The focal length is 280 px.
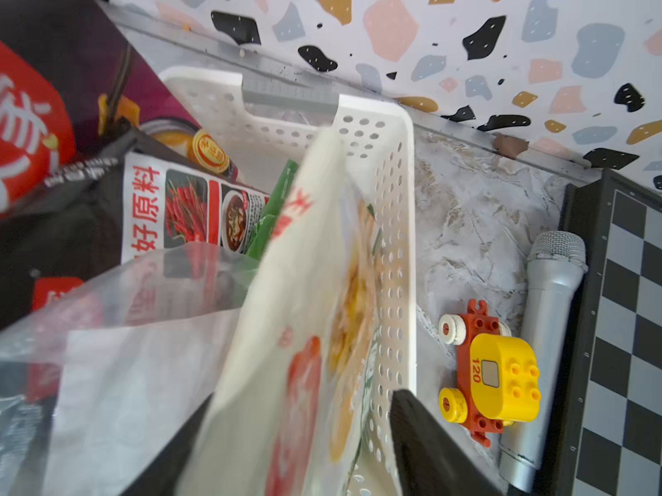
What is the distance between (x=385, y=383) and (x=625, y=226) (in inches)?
12.36

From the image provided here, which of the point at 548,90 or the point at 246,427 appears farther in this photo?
the point at 548,90

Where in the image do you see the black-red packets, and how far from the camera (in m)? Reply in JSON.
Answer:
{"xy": [63, 231], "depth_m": 0.102}

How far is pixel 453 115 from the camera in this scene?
378 mm

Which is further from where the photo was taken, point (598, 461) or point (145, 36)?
point (145, 36)

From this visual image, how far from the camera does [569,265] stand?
29.2 centimetres

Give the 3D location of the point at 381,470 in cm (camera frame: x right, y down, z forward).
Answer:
(3.7, 15.8, 21.5)

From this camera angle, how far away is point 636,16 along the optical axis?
0.25 meters

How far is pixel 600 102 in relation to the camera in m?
0.33

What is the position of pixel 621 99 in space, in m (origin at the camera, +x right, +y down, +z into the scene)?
(0.307, -0.147, 0.318)

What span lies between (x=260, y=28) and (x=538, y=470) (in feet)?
1.64

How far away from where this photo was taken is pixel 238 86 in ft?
0.71

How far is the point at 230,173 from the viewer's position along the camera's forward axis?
0.643 ft

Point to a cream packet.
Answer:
(298, 323)

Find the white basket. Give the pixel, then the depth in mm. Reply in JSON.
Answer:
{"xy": [389, 215], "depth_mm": 255}

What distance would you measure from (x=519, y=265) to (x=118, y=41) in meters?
0.39

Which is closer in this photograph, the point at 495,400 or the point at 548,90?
the point at 495,400

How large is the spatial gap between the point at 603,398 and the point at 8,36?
1.468 ft

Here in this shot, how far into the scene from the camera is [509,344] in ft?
0.80

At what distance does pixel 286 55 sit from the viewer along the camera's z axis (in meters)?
0.34
